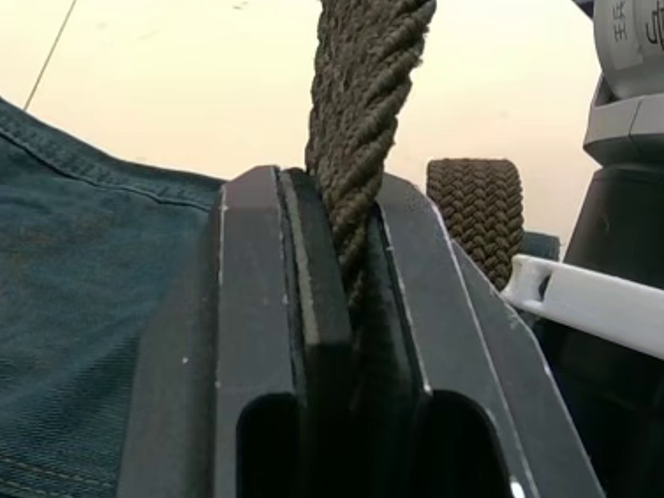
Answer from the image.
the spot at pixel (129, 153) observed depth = 35 cm
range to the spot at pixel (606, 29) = 15 cm
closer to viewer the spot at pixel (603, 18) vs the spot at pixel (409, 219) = the spot at pixel (409, 219)
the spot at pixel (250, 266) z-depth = 7 cm
